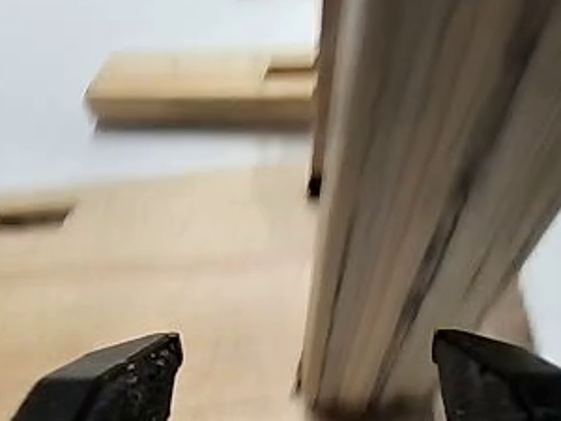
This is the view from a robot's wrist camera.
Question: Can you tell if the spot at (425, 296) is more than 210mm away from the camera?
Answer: no

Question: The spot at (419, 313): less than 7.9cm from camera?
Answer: no

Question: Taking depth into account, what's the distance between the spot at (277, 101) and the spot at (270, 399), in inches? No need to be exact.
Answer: 7in

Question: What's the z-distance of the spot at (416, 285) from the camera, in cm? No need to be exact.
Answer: 10cm

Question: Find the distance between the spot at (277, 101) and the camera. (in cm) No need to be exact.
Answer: 29cm

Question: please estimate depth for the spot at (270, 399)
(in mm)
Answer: 146mm

